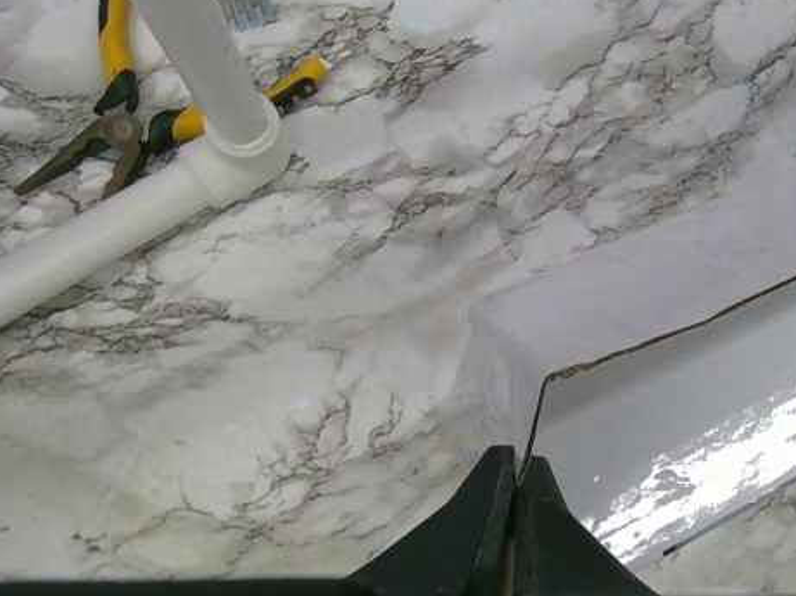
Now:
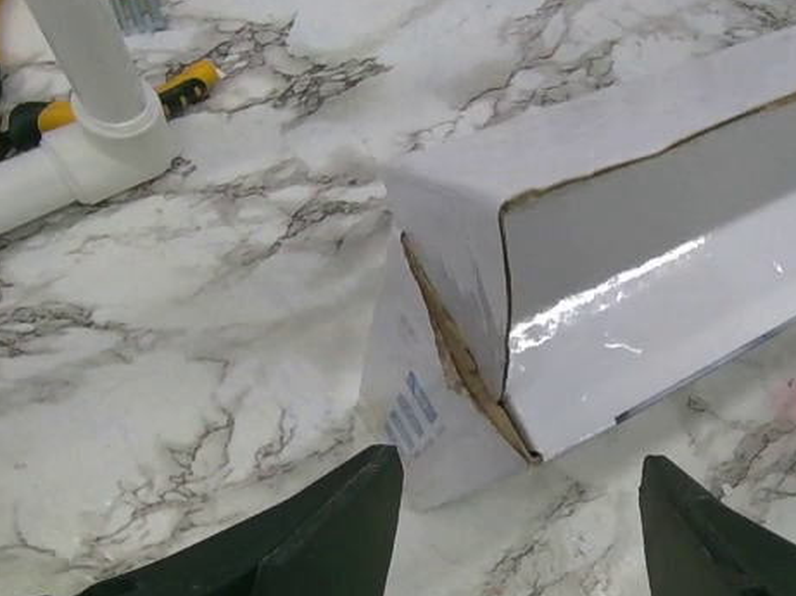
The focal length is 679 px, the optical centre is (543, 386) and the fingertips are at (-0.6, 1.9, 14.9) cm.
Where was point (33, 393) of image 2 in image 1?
[186, 379]
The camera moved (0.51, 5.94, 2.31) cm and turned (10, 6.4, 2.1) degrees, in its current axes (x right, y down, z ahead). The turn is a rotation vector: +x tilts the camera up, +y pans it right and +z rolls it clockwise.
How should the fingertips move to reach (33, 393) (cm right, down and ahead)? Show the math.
Match in image 1: (186, 379)
Lens distortion: small
Corrected for the turn = (186, 379) rotated by (-10, -6.4, -2.1) degrees = (78, 518)
Shift in y = 518 - 393 = 125 px
Pixels from centre = 518 - 386 = 132 px
Depth = (focal length · move down - pixels from centre · move ahead) / shift = (679 · 5.94 - 132 · 2.31) / 125 = (4033.26 - 304.92) / 125 = 3728.34 / 125 = 29.8 cm
Right of the camera ≈ -22.7 cm
Down from the camera ≈ 0.3 cm
Offset = (right, down, depth) - fingertips = (-22.7, 0.3, 29.8) - (-0.6, 1.9, 14.9) = (-22.1, -1.6, 14.9) cm
Between the fingers? no
